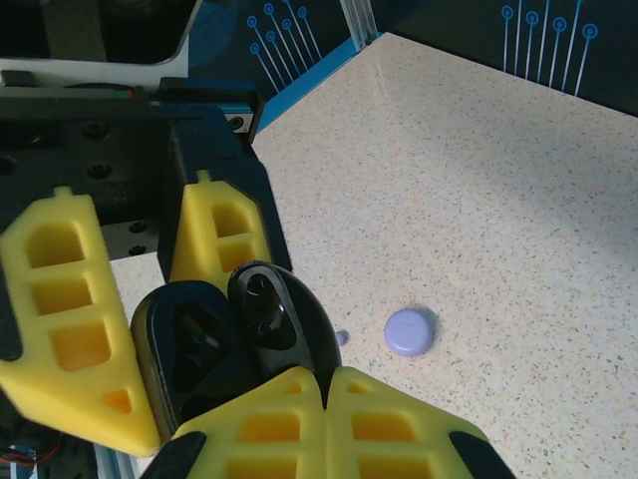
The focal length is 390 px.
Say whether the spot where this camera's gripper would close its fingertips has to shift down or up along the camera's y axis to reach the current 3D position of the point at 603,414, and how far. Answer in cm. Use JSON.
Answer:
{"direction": "down", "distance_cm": 10.7}

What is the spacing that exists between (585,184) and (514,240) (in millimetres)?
105

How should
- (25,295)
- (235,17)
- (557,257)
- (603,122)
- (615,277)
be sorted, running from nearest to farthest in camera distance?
1. (25,295)
2. (615,277)
3. (557,257)
4. (603,122)
5. (235,17)

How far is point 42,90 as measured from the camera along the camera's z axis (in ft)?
0.331

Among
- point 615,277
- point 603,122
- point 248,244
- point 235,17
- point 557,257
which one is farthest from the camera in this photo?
point 235,17

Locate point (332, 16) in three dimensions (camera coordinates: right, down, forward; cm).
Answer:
(2.3, -43.4, 74.1)

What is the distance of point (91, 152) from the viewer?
0.338ft

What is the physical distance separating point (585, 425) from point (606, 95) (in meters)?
0.383

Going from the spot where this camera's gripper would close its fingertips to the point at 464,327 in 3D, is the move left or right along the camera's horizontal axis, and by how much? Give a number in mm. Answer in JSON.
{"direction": "right", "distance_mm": 145}

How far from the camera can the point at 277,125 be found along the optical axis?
0.698 meters

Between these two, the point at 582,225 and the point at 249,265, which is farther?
the point at 582,225

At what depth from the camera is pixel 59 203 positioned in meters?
0.087

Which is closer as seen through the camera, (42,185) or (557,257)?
(42,185)

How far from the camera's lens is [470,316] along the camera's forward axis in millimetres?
401

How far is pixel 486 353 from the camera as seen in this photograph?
0.377 metres

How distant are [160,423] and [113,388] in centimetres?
1.3

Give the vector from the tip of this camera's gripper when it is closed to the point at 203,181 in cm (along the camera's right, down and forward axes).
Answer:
(-3.4, -5.2, 1.4)

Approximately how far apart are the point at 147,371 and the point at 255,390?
0.027m

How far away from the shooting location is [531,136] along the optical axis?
1.613 ft

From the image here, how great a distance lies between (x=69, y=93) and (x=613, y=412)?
0.417m

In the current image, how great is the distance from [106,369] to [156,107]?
0.070 m

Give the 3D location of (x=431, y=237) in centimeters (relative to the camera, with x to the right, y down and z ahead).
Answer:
(13.2, -0.8, 46.7)

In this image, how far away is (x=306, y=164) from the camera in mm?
614

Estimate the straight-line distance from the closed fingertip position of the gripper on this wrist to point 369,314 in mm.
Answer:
356

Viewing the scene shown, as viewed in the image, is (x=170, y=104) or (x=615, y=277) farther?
(x=615, y=277)

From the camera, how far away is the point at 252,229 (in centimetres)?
11.2

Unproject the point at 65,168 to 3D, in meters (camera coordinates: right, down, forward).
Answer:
(-0.061, -0.018, 0.092)
